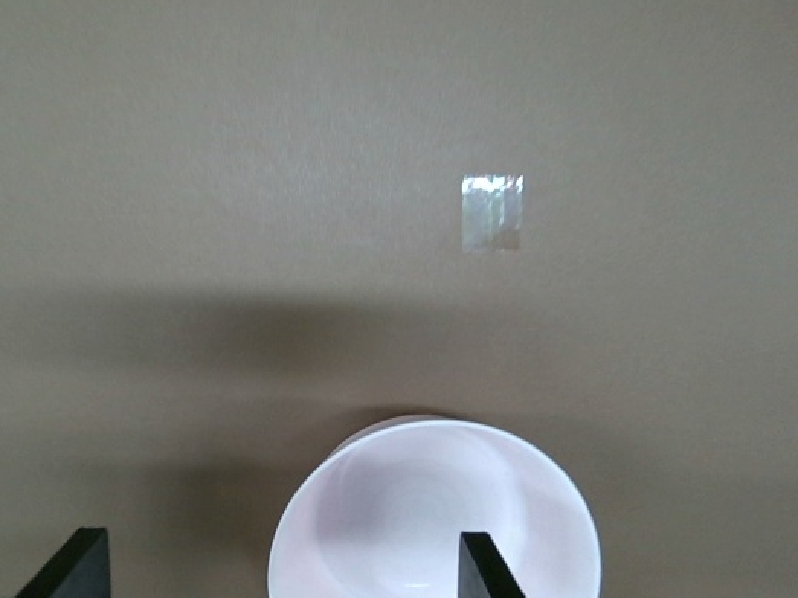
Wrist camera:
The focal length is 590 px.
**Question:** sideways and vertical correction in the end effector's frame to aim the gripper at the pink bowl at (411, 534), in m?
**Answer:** right by 0.048, down by 0.038

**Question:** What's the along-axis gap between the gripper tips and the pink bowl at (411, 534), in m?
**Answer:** 0.086

